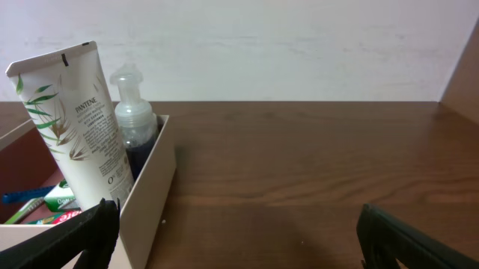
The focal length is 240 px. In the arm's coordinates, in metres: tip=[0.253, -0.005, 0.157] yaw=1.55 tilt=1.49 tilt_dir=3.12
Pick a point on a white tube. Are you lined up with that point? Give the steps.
White tube: at (57, 78)
Spot straight below the gripper: below the image
Gap right in the image ≈ -0.119 m
Gap up in the image ≈ 0.091 m
Image right, in the arm's axes = (cos(yaw), sin(yaw)) = (cos(1.55), sin(1.55)) = (0.021, 1.000)
Image up, in the arm's axes = (-sin(yaw), cos(yaw)) = (-1.000, 0.021)
Move = gap right * image right + gap up * image up = -0.119 * (0.021, 1.000) + 0.091 * (-1.000, 0.021) = (-0.093, -0.117) m
Target = tip + move = (0.253, -0.005) + (-0.093, -0.117) = (0.160, -0.122) m
Length of the move = sqrt((-0.093)^2 + (-0.117)^2) = 0.149 m
Lined up (within 0.02 m)? 0.149 >= 0.02, so no
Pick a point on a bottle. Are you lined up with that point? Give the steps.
Bottle: at (133, 112)
Spot straight below the gripper: below the image
Gap right in the image ≈ -0.120 m
Gap up in the image ≈ 0.186 m
Image right, in the arm's axes = (cos(yaw), sin(yaw)) = (cos(1.55), sin(1.55)) = (0.021, 1.000)
Image up, in the arm's axes = (-sin(yaw), cos(yaw)) = (-1.000, 0.021)
Move = gap right * image right + gap up * image up = -0.120 * (0.021, 1.000) + 0.186 * (-1.000, 0.021) = (-0.189, -0.116) m
Target = tip + move = (0.253, -0.005) + (-0.189, -0.116) = (0.064, -0.121) m
Length of the move = sqrt((-0.189)^2 + (-0.116)^2) = 0.222 m
Lined up (within 0.02 m)? 0.222 >= 0.02, so no
